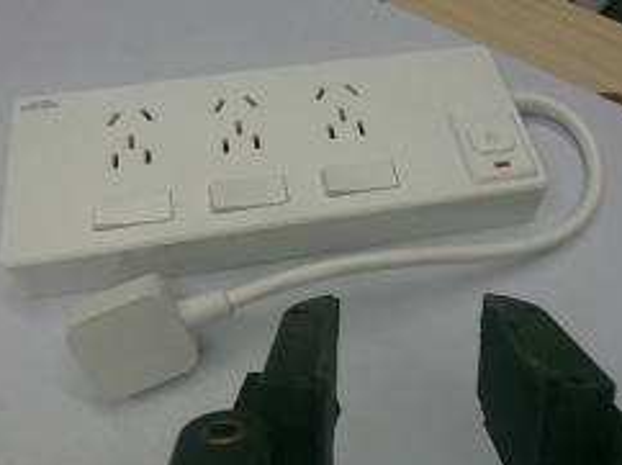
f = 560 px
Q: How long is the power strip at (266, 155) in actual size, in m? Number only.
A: 0.213
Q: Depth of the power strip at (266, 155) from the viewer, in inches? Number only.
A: 9.0
